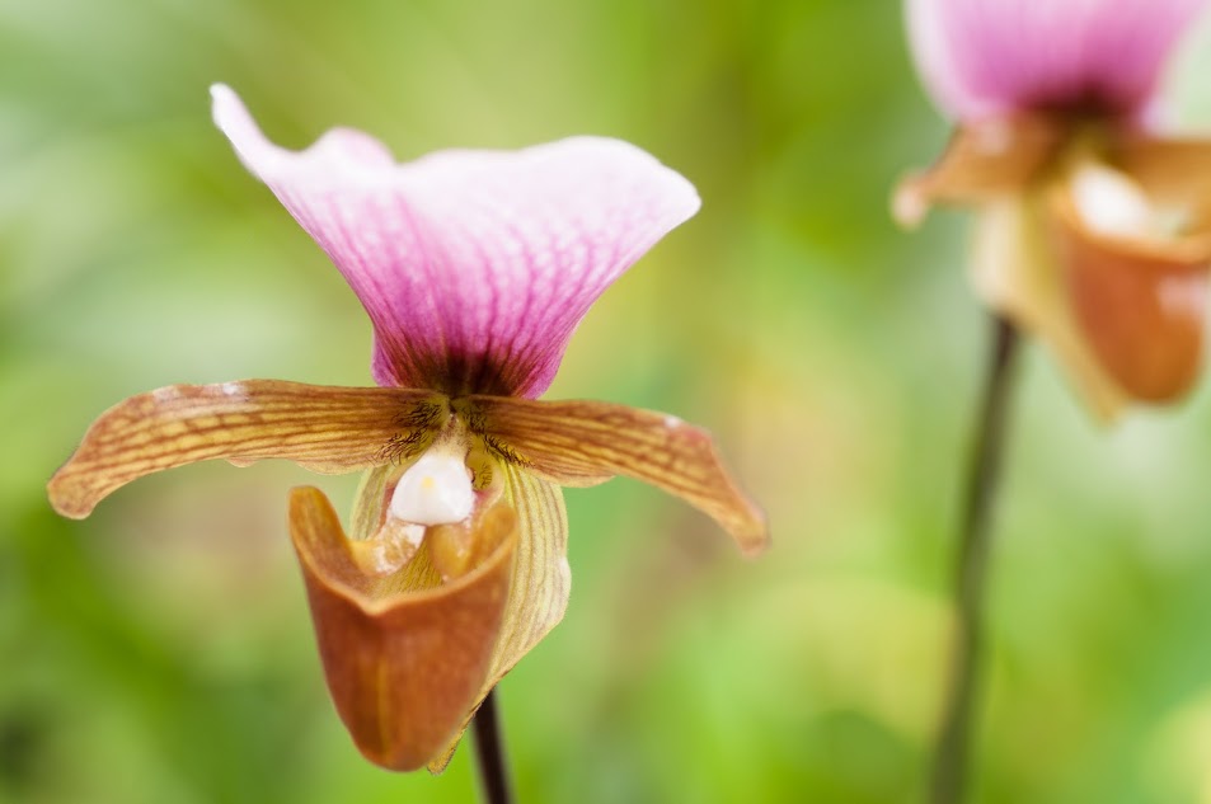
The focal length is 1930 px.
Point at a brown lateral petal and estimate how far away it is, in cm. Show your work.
Location: (242, 433)
Edges: (51, 479), (447, 410)
Apparent size = sqrt((447 - 51)^2 + (479 - 410)^2) = 402 px
True size ≈ 4.5 cm
Depth = focal length * true size / apparent size = 1930 * 4.5 / 402 = 21.6 cm
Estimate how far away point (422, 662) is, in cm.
20.1
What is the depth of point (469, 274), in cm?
20.9
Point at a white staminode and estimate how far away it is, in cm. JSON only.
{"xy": [433, 492], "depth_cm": 21.9}
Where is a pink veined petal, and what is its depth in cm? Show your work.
Location: (470, 241)
Edges: (245, 165), (630, 264)
Apparent size = sqrt((630 - 245)^2 + (264 - 165)^2) = 398 px
True size ≈ 4.2 cm
Depth = focal length * true size / apparent size = 1930 * 4.2 / 398 = 20.4 cm
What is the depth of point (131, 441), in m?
0.211
